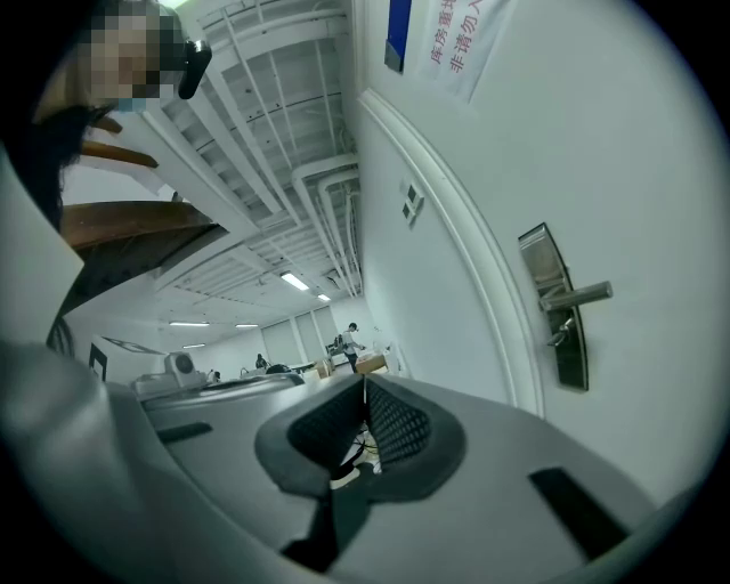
Between the point at <384, 216> and the point at <511, 338>, the greater distance from the camera belongs to the point at <384, 216>.
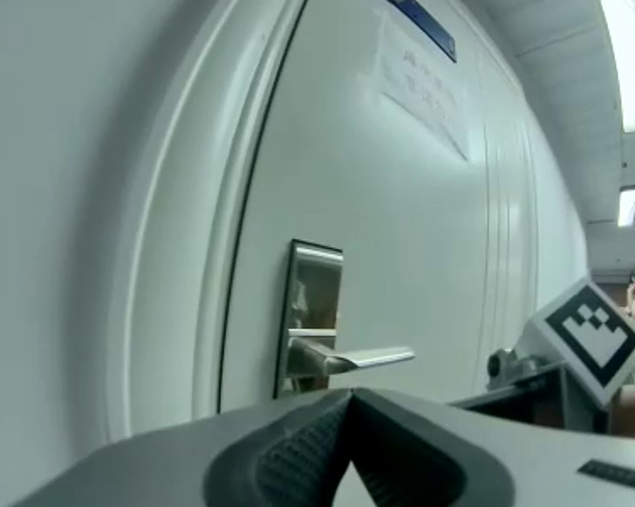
Between the point at <510, 307> and the point at <464, 197>, the greater distance from the camera belongs to the point at <510, 307>.
